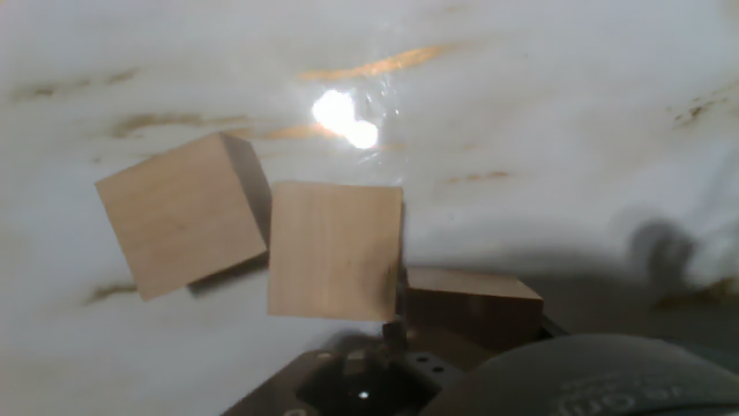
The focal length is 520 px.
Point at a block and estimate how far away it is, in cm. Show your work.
Pixel: (335, 250)
Edges: (331, 318), (338, 185)
Size in pixels = √((338 - 331)² + (318 - 185)²) = 133 px
True size ≈ 4.9 cm
Distance from the camera = focal length × true size / size in pixels = 520 × 4.9 / 133 = 19.2 cm
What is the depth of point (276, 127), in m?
0.240
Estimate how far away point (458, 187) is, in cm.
24.1
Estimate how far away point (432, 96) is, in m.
0.238
